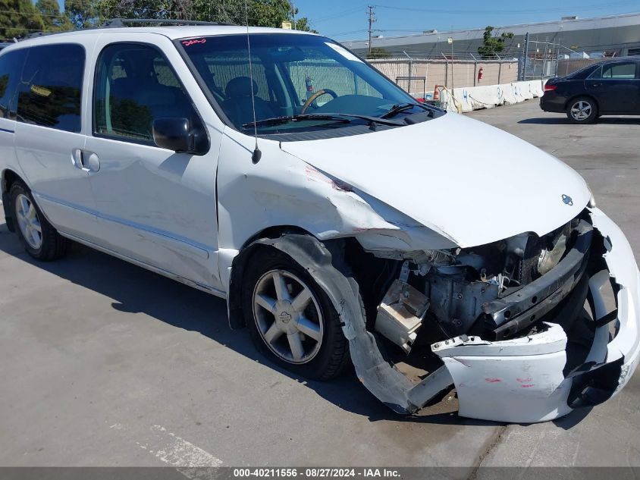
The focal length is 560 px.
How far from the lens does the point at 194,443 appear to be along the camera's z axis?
9.25 ft

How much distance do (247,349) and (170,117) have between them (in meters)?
1.54

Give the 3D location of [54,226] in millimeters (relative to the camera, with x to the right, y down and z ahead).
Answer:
(-2316, -119, 4916)

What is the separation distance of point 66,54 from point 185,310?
2242mm

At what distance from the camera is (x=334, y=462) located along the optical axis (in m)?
2.65

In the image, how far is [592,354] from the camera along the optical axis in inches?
109

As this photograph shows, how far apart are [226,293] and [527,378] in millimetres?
1826

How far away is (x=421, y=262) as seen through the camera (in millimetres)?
2843

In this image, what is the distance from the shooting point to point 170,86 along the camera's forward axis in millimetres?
3579

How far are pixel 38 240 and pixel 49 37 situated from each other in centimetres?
183

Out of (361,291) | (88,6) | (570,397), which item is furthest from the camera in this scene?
(88,6)

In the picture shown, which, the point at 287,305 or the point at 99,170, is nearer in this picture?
the point at 287,305

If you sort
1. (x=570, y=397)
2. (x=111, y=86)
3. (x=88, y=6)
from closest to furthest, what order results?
(x=570, y=397), (x=111, y=86), (x=88, y=6)

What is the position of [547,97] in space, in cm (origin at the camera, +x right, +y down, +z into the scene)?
(592, -371, 1469)

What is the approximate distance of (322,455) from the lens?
270 cm

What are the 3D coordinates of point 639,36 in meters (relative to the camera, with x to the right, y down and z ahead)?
(36.03, -22.91, 63.54)

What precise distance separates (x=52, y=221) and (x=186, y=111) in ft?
7.00

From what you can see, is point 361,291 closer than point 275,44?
Yes

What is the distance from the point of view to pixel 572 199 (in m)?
3.17

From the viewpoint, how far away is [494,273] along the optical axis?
283cm

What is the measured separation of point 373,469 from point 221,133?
1.99 m

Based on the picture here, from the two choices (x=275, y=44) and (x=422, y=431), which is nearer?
(x=422, y=431)

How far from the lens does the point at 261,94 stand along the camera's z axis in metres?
3.69
